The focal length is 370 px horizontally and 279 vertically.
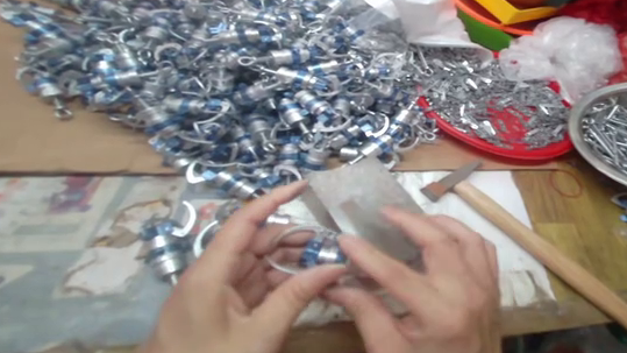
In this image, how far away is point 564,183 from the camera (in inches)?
14.95

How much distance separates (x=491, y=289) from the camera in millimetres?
224

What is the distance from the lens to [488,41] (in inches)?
24.47

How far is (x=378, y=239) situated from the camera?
0.945ft

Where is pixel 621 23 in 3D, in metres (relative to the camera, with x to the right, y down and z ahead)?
(0.436, -0.276, 0.388)

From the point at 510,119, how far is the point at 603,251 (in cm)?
20.5

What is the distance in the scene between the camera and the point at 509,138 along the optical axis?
39.6cm

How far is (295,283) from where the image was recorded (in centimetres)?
23.6

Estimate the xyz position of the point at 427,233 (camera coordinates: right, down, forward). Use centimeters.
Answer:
(6.9, 4.5, 23.1)

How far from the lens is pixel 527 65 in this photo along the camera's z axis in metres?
0.419

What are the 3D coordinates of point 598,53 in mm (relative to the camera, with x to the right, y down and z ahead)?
(369, -202, 378)

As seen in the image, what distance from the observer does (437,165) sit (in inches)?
14.66

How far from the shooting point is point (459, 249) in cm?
23.1
